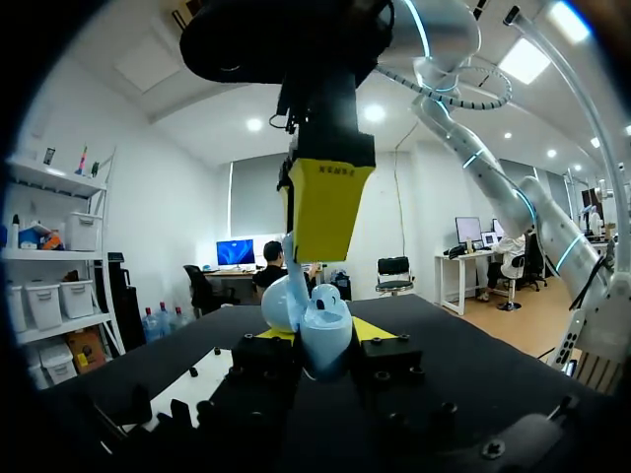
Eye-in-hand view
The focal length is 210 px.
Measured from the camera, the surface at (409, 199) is 2.90 metres away.
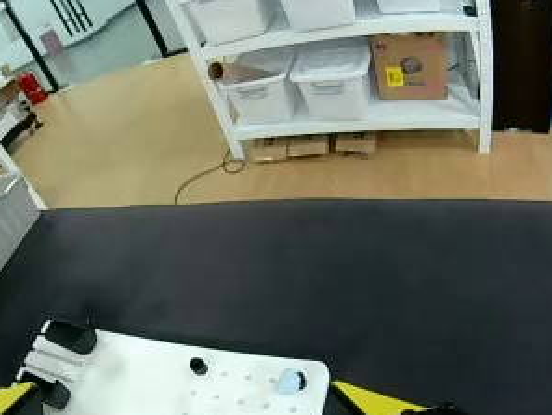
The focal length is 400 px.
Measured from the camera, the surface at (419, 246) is 0.33 metres away.
